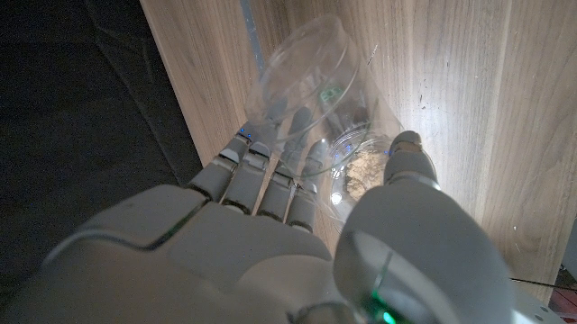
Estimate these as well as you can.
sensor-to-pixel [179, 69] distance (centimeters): 47.1
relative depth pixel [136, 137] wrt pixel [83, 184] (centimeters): 8.0
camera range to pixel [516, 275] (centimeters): 36.9
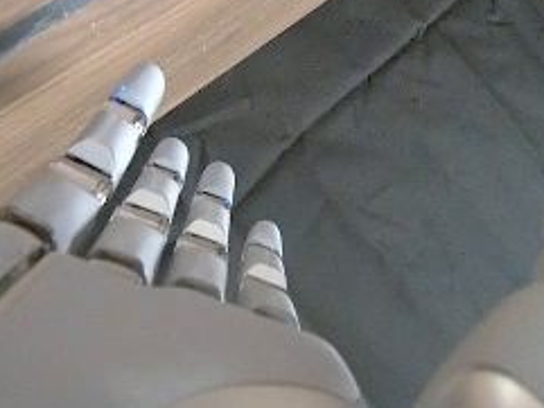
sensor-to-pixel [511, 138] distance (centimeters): 54.2
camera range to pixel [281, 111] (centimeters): 49.6
